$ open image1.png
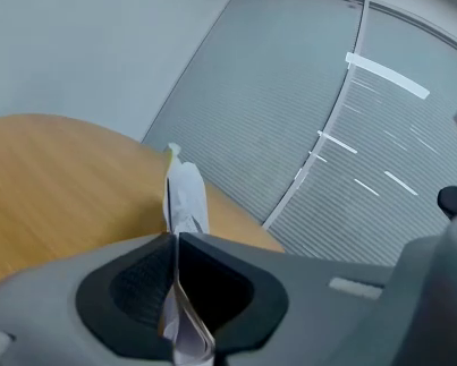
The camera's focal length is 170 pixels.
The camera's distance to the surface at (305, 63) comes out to 907 millimeters.
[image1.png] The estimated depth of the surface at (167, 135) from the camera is 1171 millimeters.
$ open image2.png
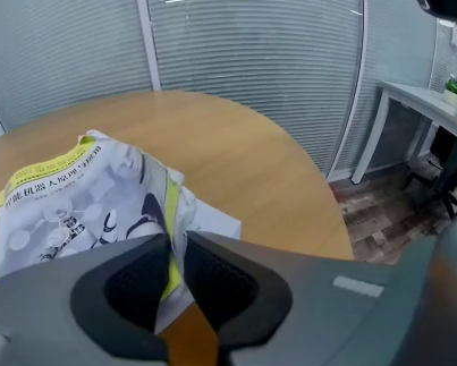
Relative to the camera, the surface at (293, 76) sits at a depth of 729 millimeters.
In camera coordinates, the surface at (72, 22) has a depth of 308 millimeters.
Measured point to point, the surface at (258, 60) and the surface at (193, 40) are 298 millimeters apart.
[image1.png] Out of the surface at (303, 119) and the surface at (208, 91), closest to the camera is the surface at (303, 119).
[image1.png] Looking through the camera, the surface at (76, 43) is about 566 millimeters away.
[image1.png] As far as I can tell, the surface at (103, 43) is 703 millimeters from the camera.
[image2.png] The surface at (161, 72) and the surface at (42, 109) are 697 millimeters apart.
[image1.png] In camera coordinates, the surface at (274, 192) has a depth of 925 millimeters.
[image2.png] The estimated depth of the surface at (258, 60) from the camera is 648 millimeters.
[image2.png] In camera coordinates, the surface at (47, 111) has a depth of 503 millimeters.
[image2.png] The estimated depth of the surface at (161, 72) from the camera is 581 millimeters.
